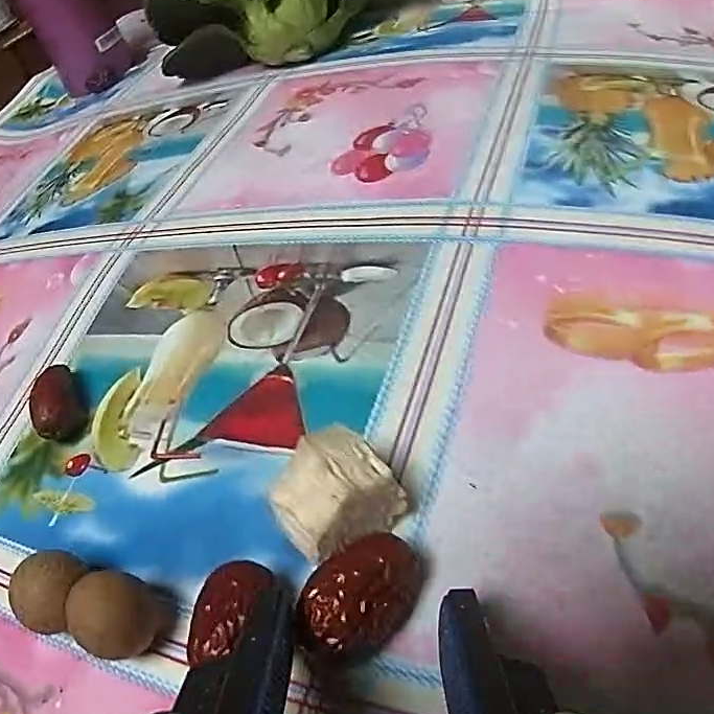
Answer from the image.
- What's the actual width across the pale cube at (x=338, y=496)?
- 2.5 centimeters
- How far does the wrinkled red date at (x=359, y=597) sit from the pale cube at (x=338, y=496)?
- 2.0 centimeters
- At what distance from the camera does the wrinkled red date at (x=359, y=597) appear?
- 12.0 centimeters
